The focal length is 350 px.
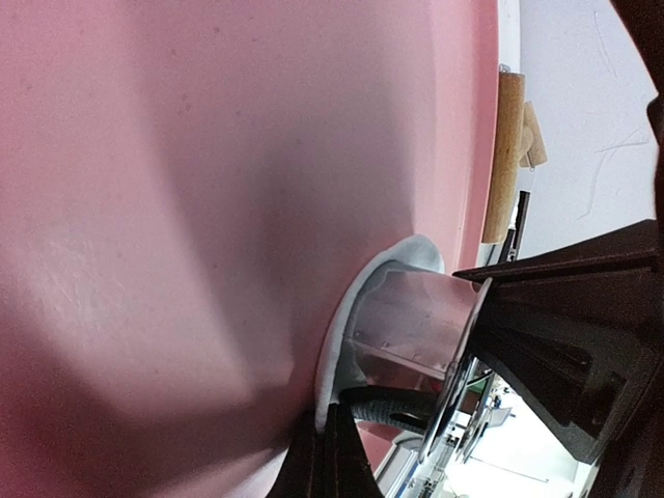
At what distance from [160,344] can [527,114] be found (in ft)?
1.111

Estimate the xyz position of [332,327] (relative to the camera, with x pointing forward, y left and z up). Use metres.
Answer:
(0.090, -0.002, -0.022)

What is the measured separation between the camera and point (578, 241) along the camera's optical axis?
0.501 metres

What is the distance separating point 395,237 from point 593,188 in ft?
1.732

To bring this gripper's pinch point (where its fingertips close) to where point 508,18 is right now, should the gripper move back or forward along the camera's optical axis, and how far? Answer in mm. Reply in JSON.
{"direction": "forward", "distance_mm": 178}

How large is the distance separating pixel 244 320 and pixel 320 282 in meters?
0.024

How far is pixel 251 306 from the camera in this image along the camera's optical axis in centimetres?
6.3

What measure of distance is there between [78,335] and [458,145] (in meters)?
0.162

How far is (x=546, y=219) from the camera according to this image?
0.520 meters

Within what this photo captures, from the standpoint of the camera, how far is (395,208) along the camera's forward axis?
108mm

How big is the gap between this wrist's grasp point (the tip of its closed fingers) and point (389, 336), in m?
0.033

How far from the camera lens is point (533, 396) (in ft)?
0.290

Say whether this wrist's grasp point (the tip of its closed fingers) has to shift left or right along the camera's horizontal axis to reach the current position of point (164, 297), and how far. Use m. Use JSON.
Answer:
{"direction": "left", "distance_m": 0.023}

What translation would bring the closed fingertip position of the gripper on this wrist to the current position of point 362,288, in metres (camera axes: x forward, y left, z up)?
(0.004, -0.011, 0.039)

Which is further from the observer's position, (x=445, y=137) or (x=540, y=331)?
(x=445, y=137)

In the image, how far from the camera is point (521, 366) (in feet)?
0.319

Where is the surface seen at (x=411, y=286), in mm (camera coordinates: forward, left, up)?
(97, -25, -12)

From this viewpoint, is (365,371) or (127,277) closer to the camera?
(127,277)

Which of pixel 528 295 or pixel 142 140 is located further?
pixel 528 295

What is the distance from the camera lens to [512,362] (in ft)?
0.328

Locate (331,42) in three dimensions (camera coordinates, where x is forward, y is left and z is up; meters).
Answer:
(0.064, -0.002, 0.041)

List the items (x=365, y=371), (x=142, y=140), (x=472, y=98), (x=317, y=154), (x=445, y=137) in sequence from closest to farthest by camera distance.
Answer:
1. (x=142, y=140)
2. (x=317, y=154)
3. (x=365, y=371)
4. (x=445, y=137)
5. (x=472, y=98)

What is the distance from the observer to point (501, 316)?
0.297 ft

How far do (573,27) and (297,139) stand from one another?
51.8cm

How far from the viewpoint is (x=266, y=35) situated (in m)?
0.050

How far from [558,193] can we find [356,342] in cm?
55.2

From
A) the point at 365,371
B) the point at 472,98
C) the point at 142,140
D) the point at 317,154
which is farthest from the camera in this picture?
the point at 472,98
